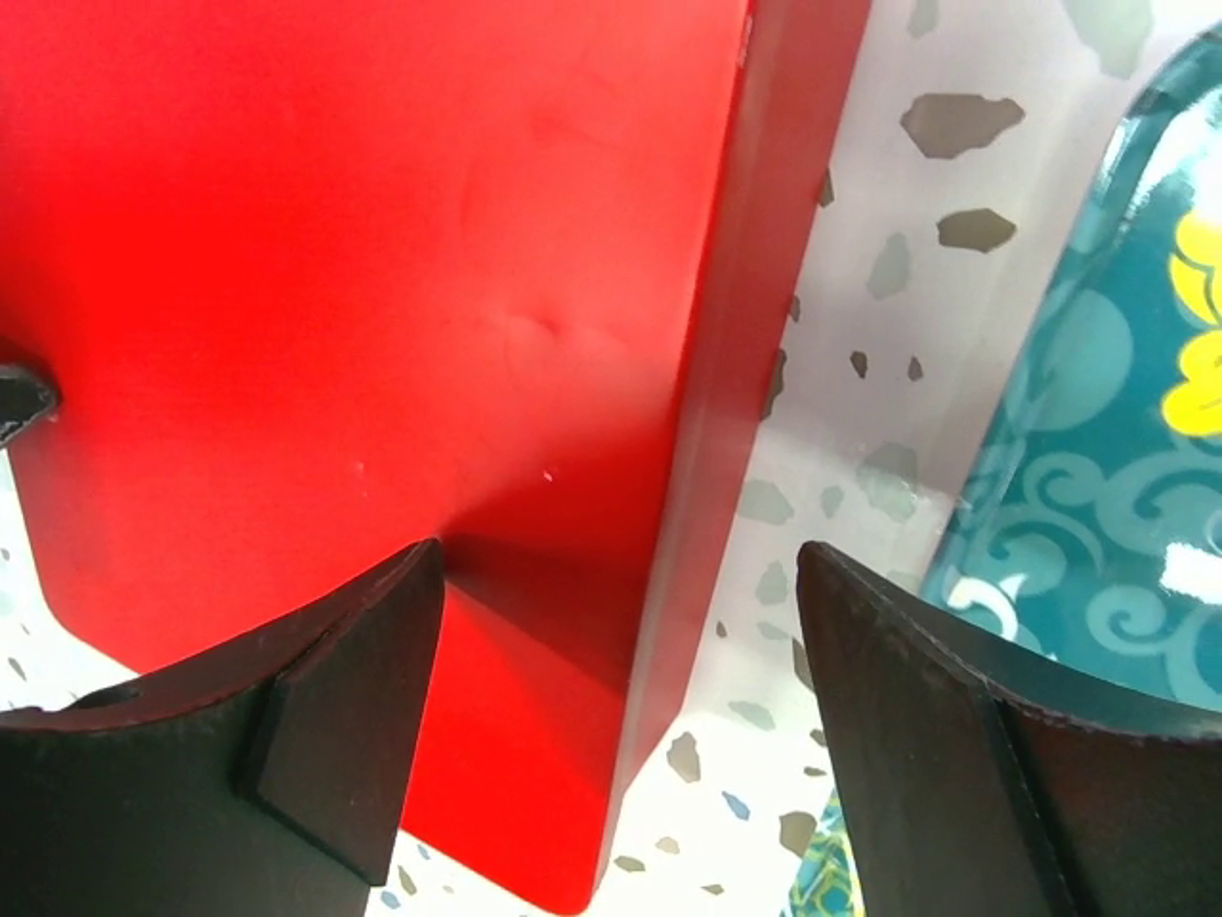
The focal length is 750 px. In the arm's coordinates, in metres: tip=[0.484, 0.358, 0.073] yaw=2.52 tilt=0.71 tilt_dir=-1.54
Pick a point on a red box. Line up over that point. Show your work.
Red box: at (367, 277)
Spot straight below the gripper: (618, 560)
Gap right in the picture ≈ -0.040 m
Gap up in the picture ≈ 0.054 m
Picture right, in the arm's axes = (cos(yaw), sin(yaw)) = (cos(2.52), sin(2.52)) = (-0.813, 0.582)
Picture up, in the arm's axes = (-sin(yaw), cos(yaw)) = (-0.582, -0.813)
Move = gap right · picture right + gap up · picture up = -0.040 · (-0.813, 0.582) + 0.054 · (-0.582, -0.813) = (0.001, -0.067) m
Goal = tip + move = (0.484, 0.358) + (0.001, -0.067) = (0.485, 0.291) m
Length of the move = √(0.001² + (-0.067)²) = 0.067 m
Already lined up (within 0.02 m)? 0.067 ≥ 0.02, so no
